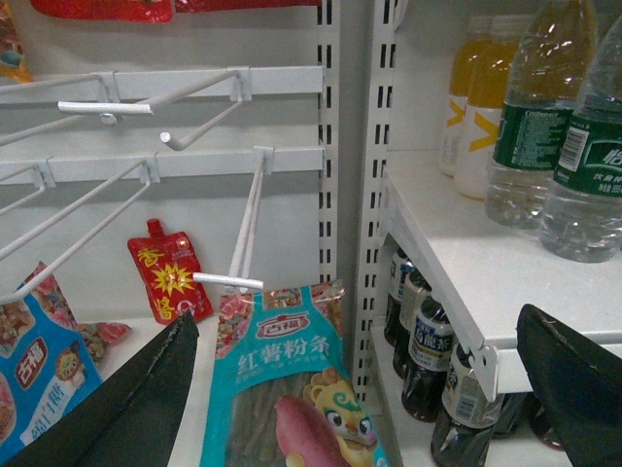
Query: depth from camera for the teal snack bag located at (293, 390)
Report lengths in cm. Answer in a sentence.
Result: The teal snack bag located at (293, 390) lies at roughly 45cm from the camera.
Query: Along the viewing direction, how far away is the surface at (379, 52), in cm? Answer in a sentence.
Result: Along the camera's viewing axis, the surface at (379, 52) is 48cm out.
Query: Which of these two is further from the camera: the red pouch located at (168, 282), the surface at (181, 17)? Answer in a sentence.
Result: Comparing how far the red pouch located at (168, 282) and the surface at (181, 17) are from the camera, the farther is the red pouch located at (168, 282).
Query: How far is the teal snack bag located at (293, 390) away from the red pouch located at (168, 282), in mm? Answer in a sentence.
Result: The segment joining the teal snack bag located at (293, 390) and the red pouch located at (168, 282) has a length of 267mm.
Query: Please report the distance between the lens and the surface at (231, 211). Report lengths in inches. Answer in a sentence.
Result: The depth of the surface at (231, 211) is 22in.
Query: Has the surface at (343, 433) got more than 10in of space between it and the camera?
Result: Yes.
